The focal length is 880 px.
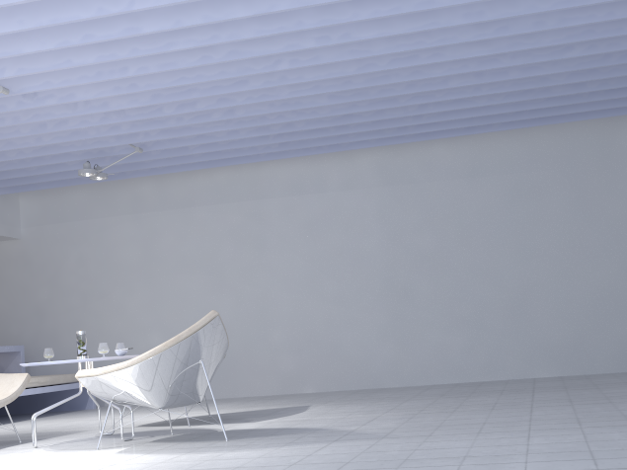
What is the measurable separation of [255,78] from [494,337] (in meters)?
3.86

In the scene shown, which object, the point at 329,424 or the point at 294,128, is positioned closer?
the point at 329,424

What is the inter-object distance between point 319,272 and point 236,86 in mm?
3149

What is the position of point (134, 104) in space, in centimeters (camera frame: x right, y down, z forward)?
(-138, -101, 690)

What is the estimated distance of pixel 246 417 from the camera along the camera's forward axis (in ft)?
21.7

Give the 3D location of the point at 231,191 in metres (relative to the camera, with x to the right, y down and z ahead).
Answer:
(-0.90, -0.48, 9.73)

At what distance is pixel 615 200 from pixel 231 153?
387 cm

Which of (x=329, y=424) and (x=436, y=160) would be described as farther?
(x=436, y=160)

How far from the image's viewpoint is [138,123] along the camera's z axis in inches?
301

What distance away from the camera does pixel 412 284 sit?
9.11 m

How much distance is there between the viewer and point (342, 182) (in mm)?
9423

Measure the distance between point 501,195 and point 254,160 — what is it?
2.58 meters

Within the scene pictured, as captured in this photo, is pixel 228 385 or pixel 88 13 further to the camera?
pixel 228 385

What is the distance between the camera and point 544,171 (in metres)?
8.90

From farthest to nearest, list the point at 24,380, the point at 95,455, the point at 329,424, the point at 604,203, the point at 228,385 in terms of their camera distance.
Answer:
1. the point at 228,385
2. the point at 604,203
3. the point at 24,380
4. the point at 329,424
5. the point at 95,455

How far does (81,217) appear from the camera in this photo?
10163mm

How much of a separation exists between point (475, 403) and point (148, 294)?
4757 millimetres

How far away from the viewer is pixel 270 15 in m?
5.55

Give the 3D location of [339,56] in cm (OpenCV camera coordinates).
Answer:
(18, -123, 615)

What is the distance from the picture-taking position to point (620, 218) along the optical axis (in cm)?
866

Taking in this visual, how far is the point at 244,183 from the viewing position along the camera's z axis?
9704 millimetres

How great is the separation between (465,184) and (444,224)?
0.47m

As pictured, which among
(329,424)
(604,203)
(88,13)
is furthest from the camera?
(604,203)
